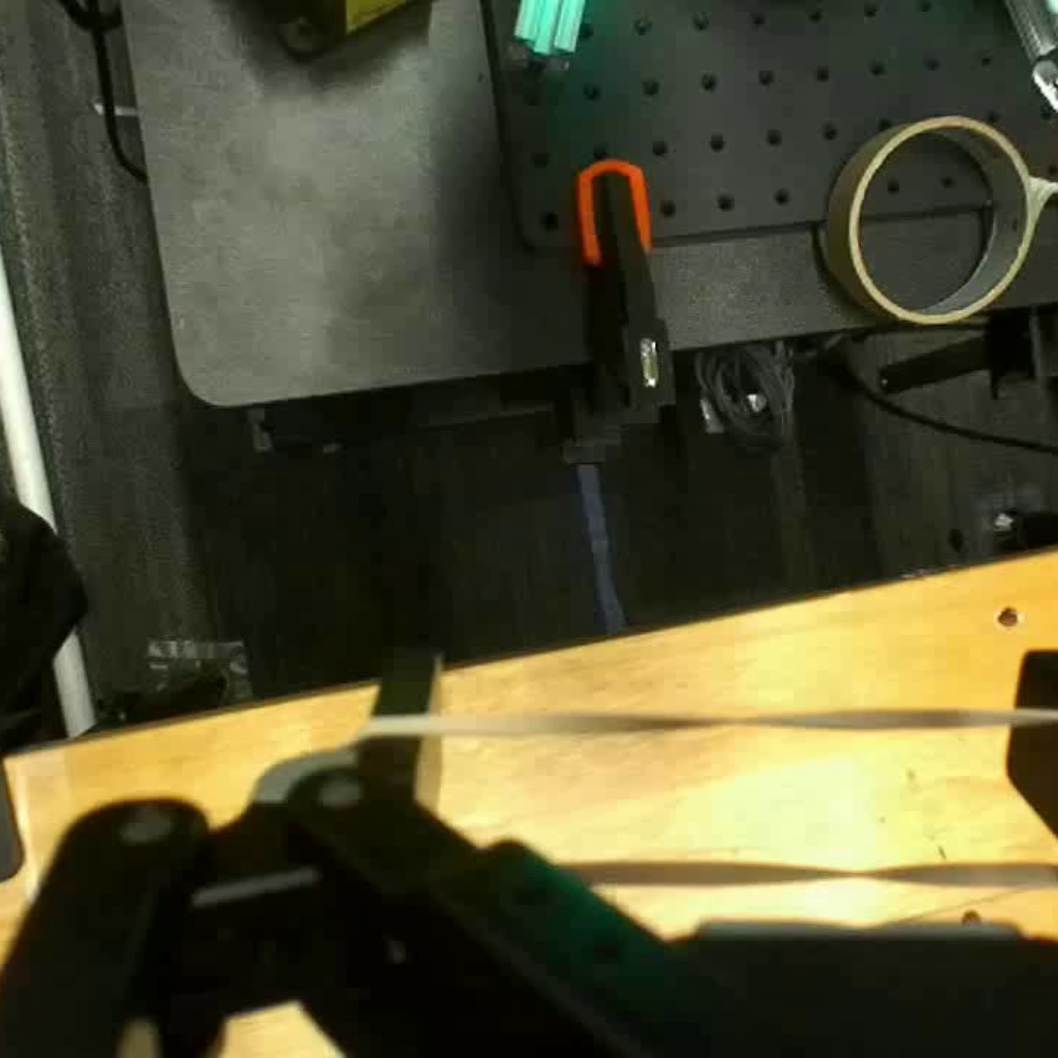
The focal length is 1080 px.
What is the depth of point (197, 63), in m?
0.48
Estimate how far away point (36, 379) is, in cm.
118.7
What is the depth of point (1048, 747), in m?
0.15
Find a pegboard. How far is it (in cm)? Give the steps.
Location: (739, 128)
Edge pixels: (501, 130), (1036, 90)
Size in pixels = √((1036 - 501)² + (130 - 90)²) = 536 px
Real size ≈ 26.0 cm
Depth = focal length · real size / size in pixels = 1080 · 26.0 / 536 = 52.4 cm
